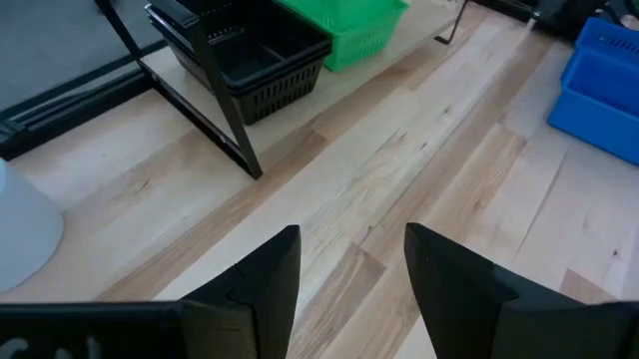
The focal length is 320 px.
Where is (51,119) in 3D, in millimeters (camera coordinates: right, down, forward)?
(-291, -68, 343)

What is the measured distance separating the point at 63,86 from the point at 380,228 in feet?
1.301

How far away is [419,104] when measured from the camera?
42.7 cm

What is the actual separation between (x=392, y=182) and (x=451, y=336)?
0.914 ft

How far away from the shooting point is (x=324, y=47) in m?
0.296

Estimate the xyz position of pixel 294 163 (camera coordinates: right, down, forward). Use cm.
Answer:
(-3.1, -2.1, 35.3)

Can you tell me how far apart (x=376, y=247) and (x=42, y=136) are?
14.45 inches

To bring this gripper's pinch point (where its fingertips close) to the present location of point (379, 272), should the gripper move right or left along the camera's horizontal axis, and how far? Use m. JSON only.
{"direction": "right", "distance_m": 0.041}

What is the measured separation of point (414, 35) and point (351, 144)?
19.6 centimetres

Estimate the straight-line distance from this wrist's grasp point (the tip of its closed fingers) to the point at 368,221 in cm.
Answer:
21.2

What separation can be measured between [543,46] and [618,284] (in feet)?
1.364

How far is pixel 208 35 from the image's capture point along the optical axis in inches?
14.28

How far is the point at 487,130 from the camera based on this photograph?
0.409 m

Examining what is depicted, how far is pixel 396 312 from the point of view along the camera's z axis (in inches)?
10.62

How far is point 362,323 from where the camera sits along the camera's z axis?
26.2 cm

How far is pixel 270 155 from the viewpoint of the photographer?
1.168 ft

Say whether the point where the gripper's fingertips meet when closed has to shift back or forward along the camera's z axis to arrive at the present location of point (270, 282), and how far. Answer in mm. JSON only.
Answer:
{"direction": "back", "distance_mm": 43}

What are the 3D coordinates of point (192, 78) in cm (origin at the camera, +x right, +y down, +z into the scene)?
(-14.2, -11.4, 34.9)

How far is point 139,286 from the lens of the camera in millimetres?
266

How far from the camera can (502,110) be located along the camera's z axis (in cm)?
43.5

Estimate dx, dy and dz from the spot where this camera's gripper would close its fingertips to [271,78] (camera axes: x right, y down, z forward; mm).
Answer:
(-54, -108, 164)

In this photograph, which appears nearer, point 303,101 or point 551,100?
point 303,101

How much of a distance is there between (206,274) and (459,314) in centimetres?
24.7

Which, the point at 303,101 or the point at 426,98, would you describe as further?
the point at 426,98

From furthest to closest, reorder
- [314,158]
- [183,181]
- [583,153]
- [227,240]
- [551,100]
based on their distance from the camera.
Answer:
1. [551,100]
2. [583,153]
3. [314,158]
4. [183,181]
5. [227,240]

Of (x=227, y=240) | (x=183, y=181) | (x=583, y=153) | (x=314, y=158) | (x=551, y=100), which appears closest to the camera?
(x=227, y=240)

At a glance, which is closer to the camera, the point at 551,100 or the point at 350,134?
the point at 350,134
